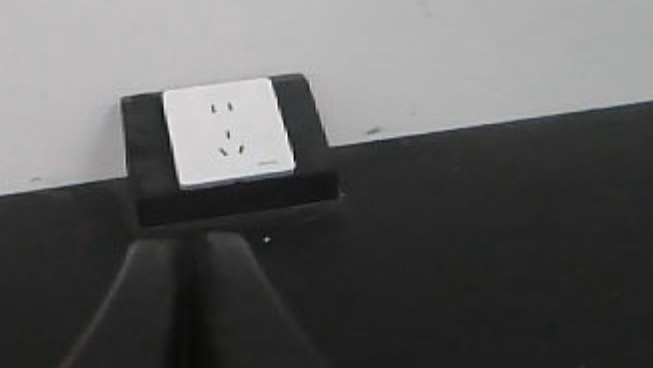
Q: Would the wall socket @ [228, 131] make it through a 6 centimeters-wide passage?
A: No.
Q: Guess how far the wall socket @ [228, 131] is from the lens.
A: 72.7 centimeters.
